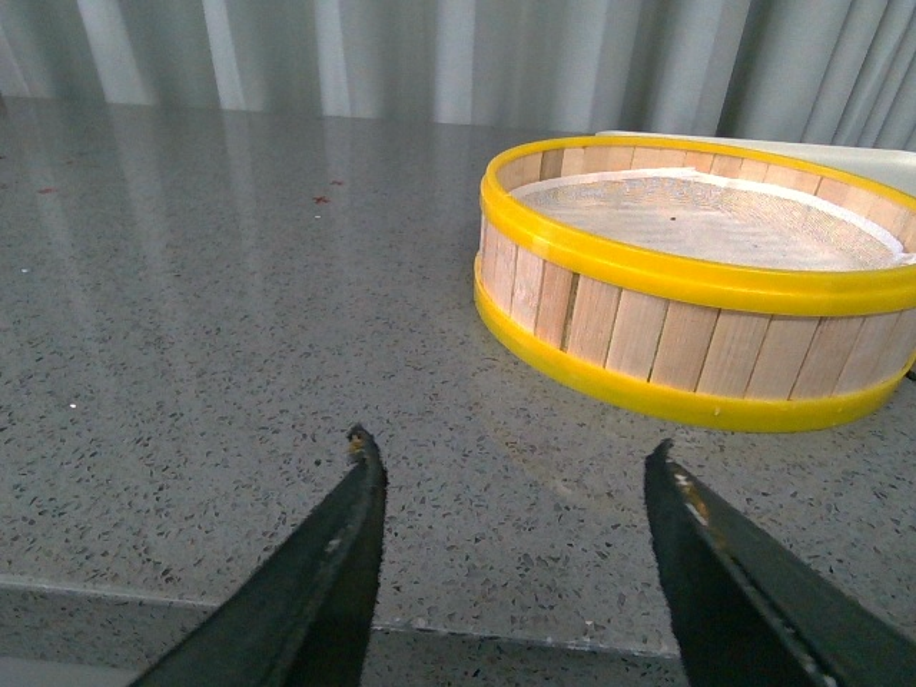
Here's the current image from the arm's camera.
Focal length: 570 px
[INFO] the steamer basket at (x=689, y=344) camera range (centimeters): 20.9
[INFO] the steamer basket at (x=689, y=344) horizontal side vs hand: right
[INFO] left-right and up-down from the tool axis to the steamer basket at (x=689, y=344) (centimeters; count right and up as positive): [7.6, -3.3]
